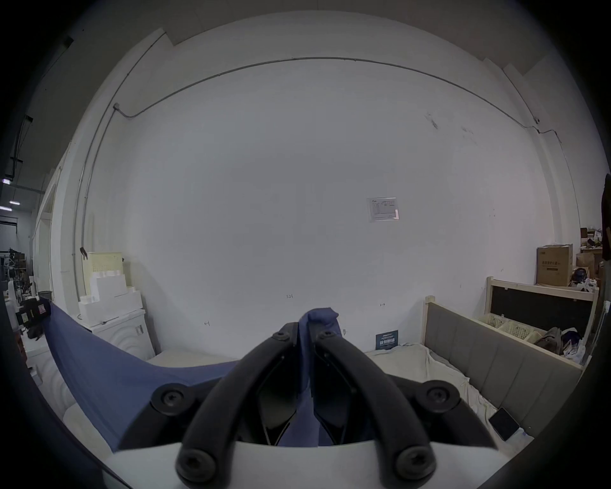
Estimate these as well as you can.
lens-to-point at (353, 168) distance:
1157 millimeters
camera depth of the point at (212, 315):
1124 millimeters
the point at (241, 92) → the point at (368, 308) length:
2071 millimeters
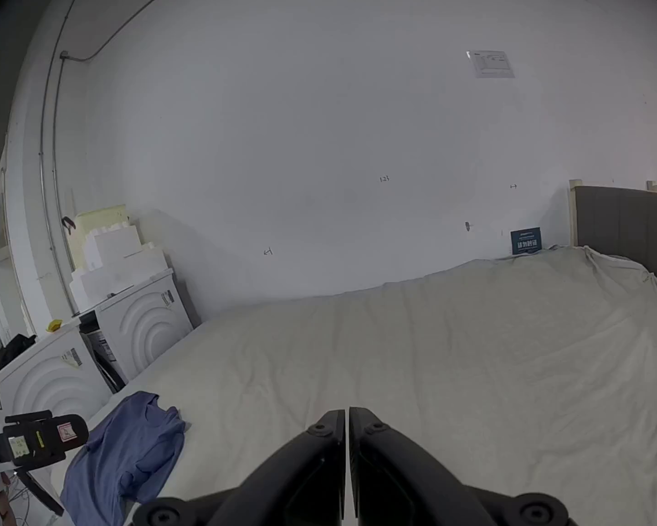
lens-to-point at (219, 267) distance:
1402 millimeters
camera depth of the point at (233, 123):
1192 millimeters
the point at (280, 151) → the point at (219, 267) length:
710 millimeters
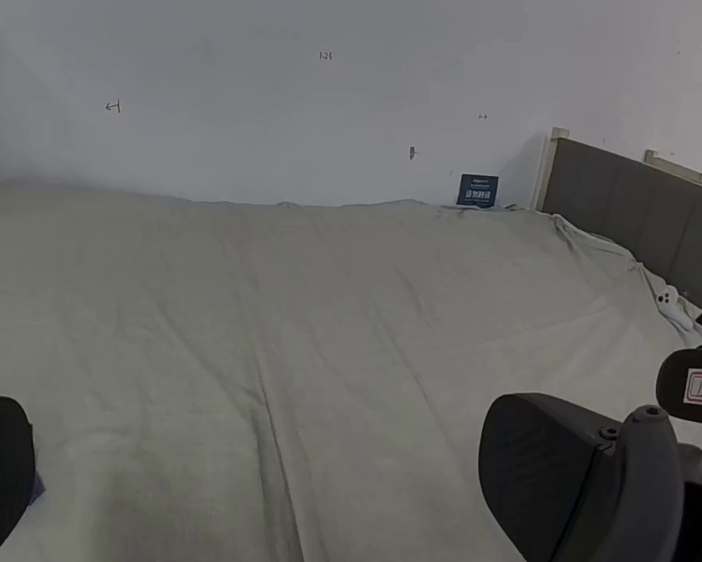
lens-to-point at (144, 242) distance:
797 millimeters
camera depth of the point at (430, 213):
1308 millimeters
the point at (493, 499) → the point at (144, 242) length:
863 millimeters
